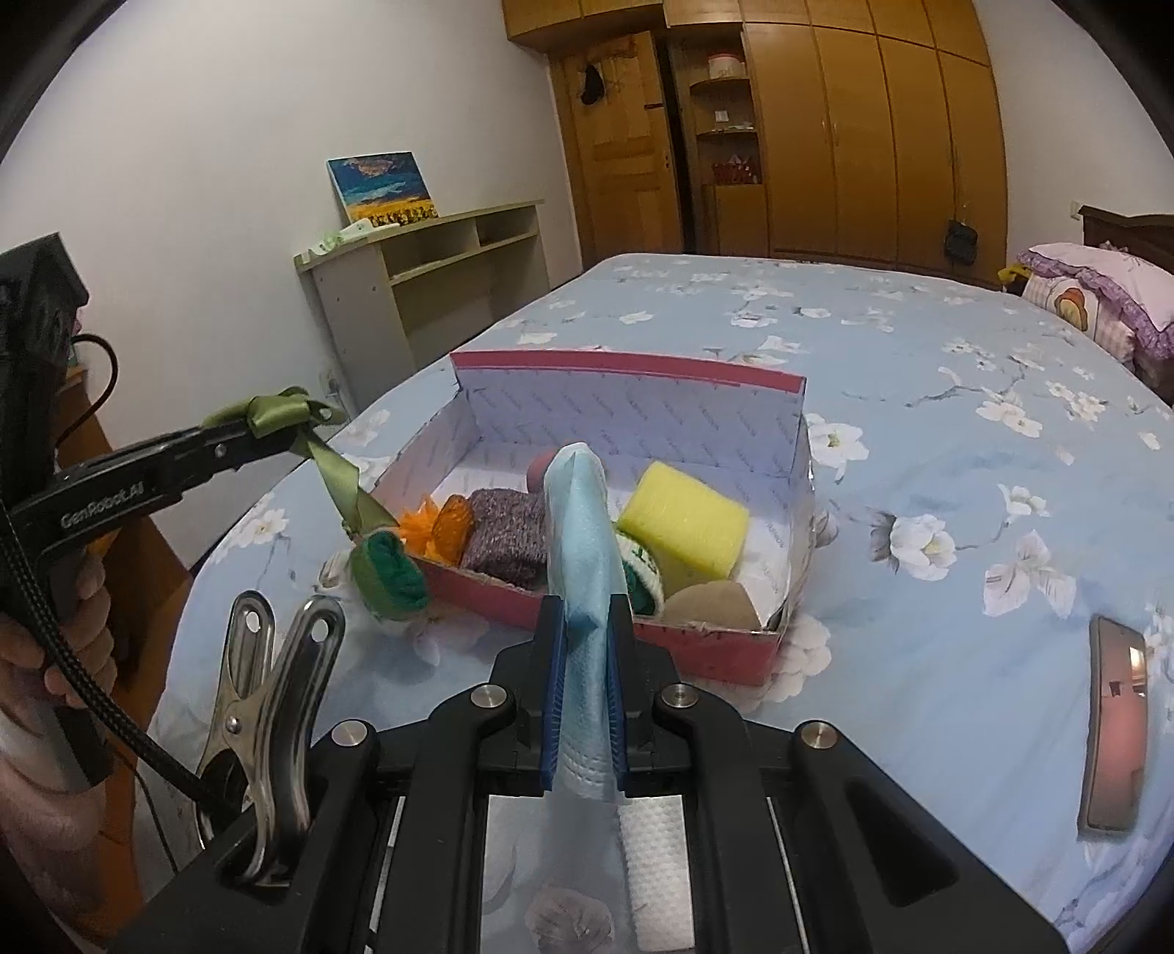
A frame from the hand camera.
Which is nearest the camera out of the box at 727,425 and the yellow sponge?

yellow sponge

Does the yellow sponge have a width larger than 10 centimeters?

No.

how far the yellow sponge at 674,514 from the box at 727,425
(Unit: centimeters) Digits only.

9.8

